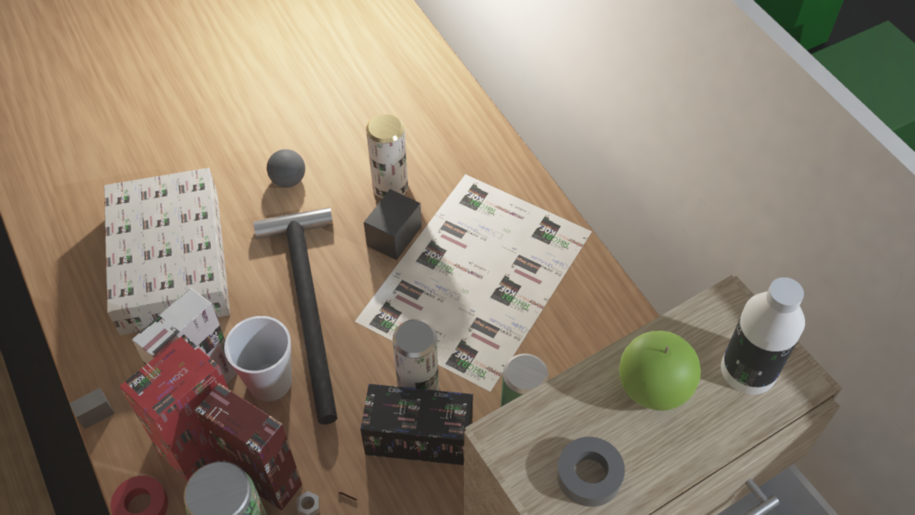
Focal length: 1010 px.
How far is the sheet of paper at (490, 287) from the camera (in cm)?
147.6
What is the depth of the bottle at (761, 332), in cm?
89.4
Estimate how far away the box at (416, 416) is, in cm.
128.0
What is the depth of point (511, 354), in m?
1.337
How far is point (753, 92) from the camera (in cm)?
112.0
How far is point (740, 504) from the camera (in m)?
1.208
